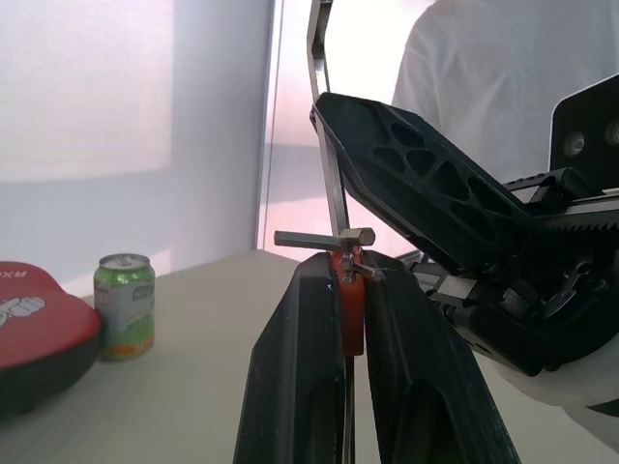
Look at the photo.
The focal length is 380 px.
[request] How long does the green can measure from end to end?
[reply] Approx. 12.5 centimeters
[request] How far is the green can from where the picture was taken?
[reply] Approx. 42.7 centimeters
